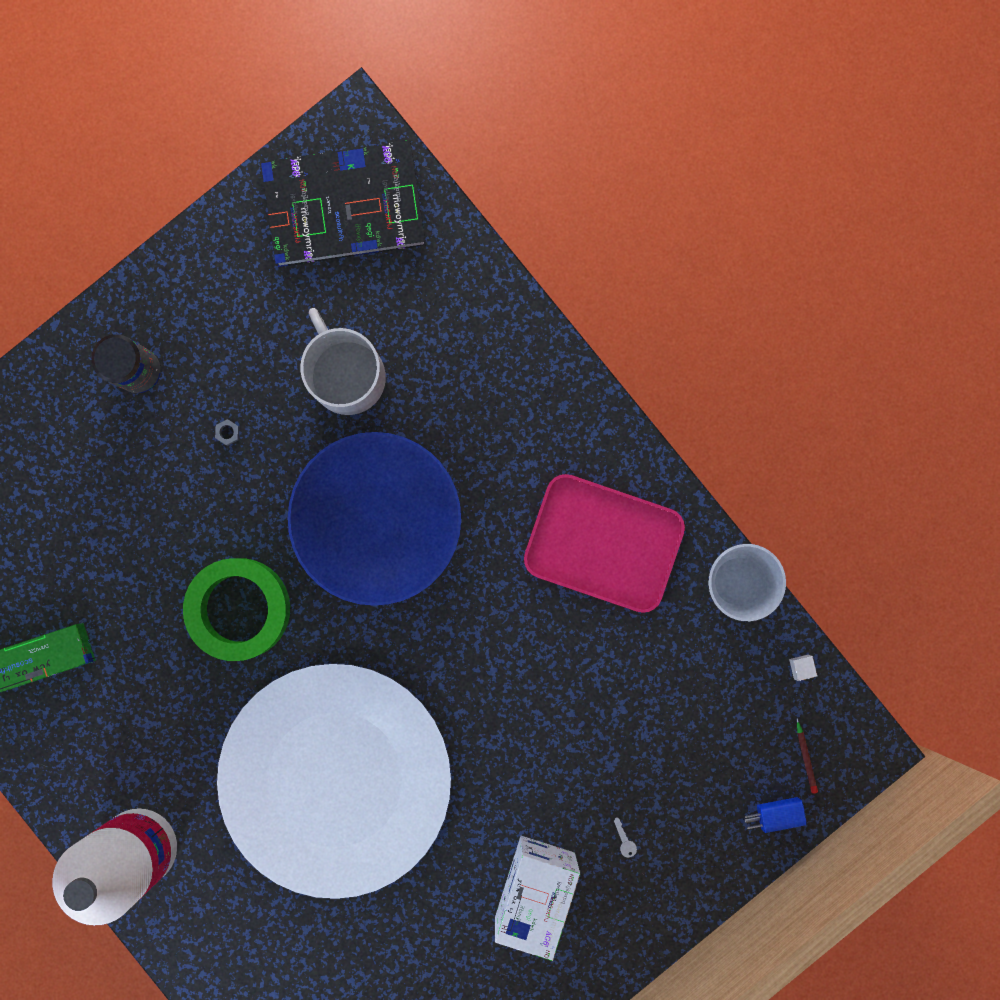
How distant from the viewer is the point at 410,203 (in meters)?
2.16

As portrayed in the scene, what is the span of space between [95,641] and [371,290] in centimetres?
51.3

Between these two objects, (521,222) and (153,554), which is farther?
(521,222)

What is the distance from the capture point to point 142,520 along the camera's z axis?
2172 mm

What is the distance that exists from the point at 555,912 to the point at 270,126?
4.394ft

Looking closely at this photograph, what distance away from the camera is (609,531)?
2169 millimetres

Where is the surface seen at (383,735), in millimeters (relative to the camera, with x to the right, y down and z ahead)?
(-133, 269, 2160)

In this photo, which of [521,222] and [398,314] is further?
[521,222]

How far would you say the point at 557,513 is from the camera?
217.0cm

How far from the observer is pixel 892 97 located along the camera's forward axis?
9.243 ft

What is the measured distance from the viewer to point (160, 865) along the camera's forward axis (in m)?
2.05

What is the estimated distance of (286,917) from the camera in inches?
84.96

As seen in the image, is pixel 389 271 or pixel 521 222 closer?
pixel 389 271

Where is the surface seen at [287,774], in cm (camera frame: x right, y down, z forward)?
(-24.3, 31.4, 215.9)

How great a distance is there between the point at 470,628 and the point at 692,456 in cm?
73.9

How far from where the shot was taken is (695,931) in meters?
2.16

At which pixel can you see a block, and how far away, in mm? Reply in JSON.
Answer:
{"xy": [803, 667], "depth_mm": 2137}

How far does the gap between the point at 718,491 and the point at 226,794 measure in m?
0.97
